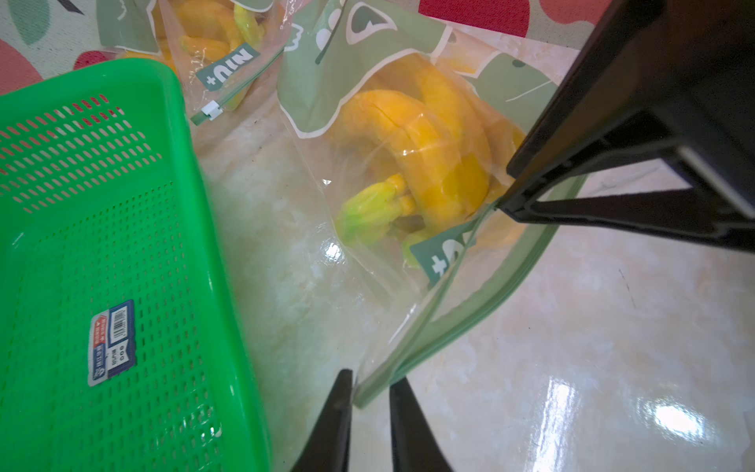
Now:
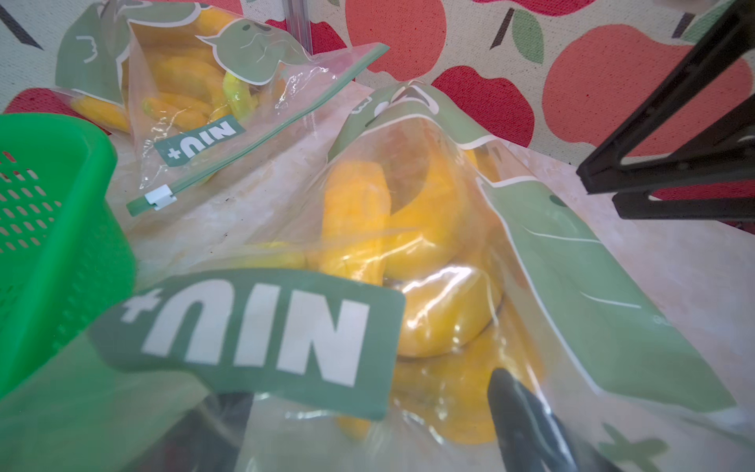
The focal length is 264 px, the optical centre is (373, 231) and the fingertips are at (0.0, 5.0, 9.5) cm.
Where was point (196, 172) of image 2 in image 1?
[230, 90]
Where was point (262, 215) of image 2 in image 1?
[284, 129]
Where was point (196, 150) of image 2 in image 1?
[225, 75]
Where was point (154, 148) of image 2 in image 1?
[196, 77]
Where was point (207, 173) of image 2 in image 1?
[240, 89]
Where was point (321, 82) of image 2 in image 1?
out of view
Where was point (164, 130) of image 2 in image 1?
[200, 62]
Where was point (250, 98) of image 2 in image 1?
[257, 27]
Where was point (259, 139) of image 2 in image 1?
[273, 58]
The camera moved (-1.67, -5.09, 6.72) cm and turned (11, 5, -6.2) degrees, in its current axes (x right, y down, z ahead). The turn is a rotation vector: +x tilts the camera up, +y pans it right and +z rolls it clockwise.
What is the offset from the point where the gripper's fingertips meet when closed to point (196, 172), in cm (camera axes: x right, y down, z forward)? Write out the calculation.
Same point in image 1: (230, 90)
Lens distortion: small, but non-square pixels can throw off triangulation
Estimated depth ≈ 18.7 cm
Right of the camera ≈ -12.6 cm
Down from the camera ≈ -3.9 cm
From the fingertips = (right, down, depth) - fingertips = (-12.6, -3.9, 18.7) - (0.0, 5.0, 9.5) = (-12.6, -8.9, 9.2) cm
Would closing now pinch that exact spot? no
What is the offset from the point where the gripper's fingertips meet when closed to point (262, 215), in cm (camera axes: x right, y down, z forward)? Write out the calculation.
Same point in image 1: (284, 129)
Lens distortion: small, but non-square pixels can throw off triangulation
Estimated depth ≈ 25.7 cm
Right of the camera ≈ -10.9 cm
Down from the camera ≈ -1.4 cm
From the fingertips = (right, down, depth) - fingertips = (-10.9, -1.4, 25.7) - (0.0, 5.0, 9.5) = (-10.9, -6.4, 16.2) cm
Would closing now pinch that exact spot? no
